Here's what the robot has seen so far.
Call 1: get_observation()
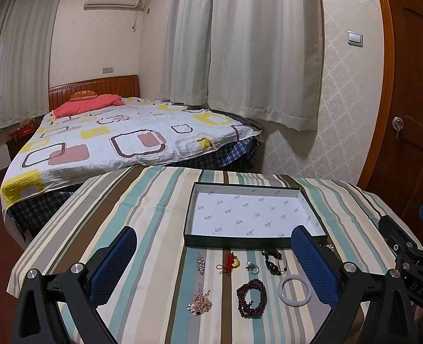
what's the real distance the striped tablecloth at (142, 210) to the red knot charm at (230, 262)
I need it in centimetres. Looks like 26.3 centimeters.
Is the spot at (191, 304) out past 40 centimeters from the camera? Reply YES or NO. NO.
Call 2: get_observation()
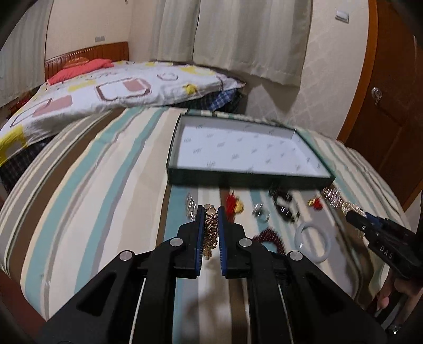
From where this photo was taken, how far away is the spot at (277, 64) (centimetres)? Maybe 73.6 centimeters.
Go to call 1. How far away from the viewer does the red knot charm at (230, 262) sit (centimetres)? Maybe 32.6 centimeters.
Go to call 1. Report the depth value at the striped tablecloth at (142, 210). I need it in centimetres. 45.6 centimeters or so.
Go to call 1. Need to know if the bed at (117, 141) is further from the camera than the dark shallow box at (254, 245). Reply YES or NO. YES.
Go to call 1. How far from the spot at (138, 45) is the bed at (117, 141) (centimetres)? Close to 242.5 centimeters.
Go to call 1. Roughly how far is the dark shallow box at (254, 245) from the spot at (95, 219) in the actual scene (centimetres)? It comes to 39.2 centimeters.
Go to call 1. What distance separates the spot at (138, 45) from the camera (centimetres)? The depth is 226.4 centimeters.
